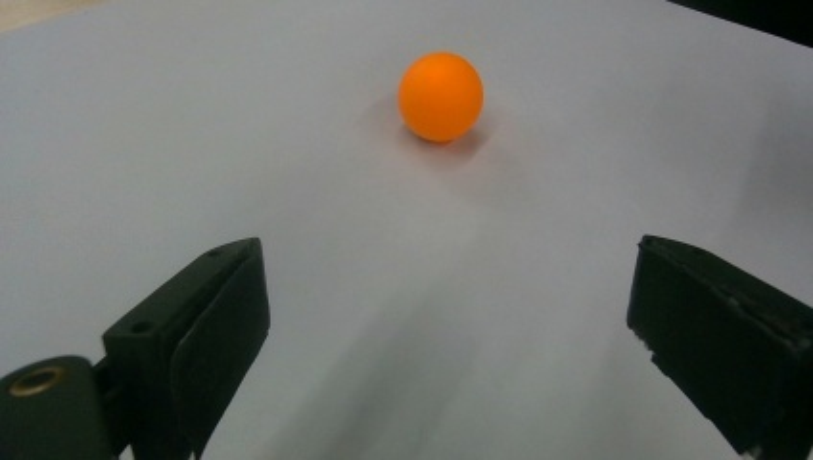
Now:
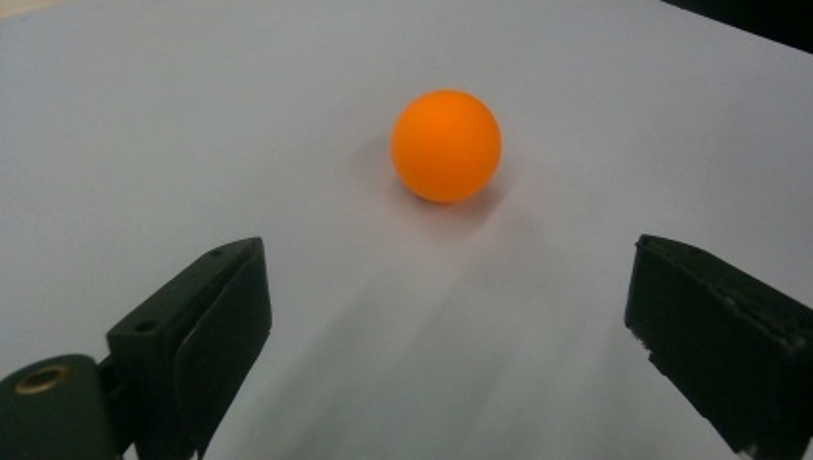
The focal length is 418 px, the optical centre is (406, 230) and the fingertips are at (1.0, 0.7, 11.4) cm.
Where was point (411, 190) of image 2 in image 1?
[414, 133]
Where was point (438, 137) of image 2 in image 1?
[434, 87]
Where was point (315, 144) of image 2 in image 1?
[335, 104]
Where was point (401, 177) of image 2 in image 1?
[407, 122]
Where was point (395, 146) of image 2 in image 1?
[401, 98]
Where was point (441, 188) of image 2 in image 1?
[438, 131]
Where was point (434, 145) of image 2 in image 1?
[432, 93]
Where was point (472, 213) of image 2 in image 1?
[463, 150]
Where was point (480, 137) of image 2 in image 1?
[467, 89]
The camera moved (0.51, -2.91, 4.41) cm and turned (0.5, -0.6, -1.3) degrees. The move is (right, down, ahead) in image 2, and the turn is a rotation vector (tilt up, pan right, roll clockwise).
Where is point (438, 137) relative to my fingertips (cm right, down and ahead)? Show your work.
In image 1: (434, 87)
Lens distortion: small
Corrected for the turn = (434, 87) rotated by (-0.5, 0.6, 1.3) degrees = (442, 92)
Parallax in y = 92 - 137 = -45 px
Pixels from centre = 92 - 230 = -138 px
Depth = (focal length * move down - pixels from centre * move ahead) / parallax = (418 * (-2.91) - (-138) * 4.41) / (-45) = (-1216.38 - (-608.58)) / (-45) = -607.8 / (-45) = 13.5 cm
Right of the camera = (x - centre x) * depth / focal length = (438 - 406) * 13.5 / 418 = 1.0 cm
Down from the camera = (y - centre y) * depth / focal length = (137 - 230) * 13.5 / 418 = -3.0 cm
Offset = (right, down, depth) - fingertips = (1.0, -3.0, 13.5) - (1.0, 0.7, 11.4) = (0.0, -3.7, 2.1) cm
Is that point where the fingertips would close? no
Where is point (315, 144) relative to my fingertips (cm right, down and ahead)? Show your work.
In image 1: (335, 104)
Lens distortion: small
Corrected for the turn = (335, 104) rotated by (-0.5, 0.6, 1.3) degrees = (342, 107)
Parallax in y = 107 - 144 = -37 px
Pixels from centre = 107 - 230 = -123 px
Depth = (focal length * move down - pixels from centre * move ahead) / parallax = (418 * (-2.91) - (-123) * 4.41) / (-37) = (-1216.38 - (-542.43)) / (-37) = -673.95 / (-37) = 18.2 cm
Right of the camera = (x - centre x) * depth / focal length = (315 - 406) * 18.2 / 418 = -4.0 cm
Down from the camera = (y - centre y) * depth / focal length = (144 - 230) * 18.2 / 418 = -3.7 cm
Offset = (right, down, depth) - fingertips = (-4.0, -3.7, 18.2) - (1.0, 0.7, 11.4) = (-5.0, -4.4, 6.8) cm
Is that point where the fingertips would close? no
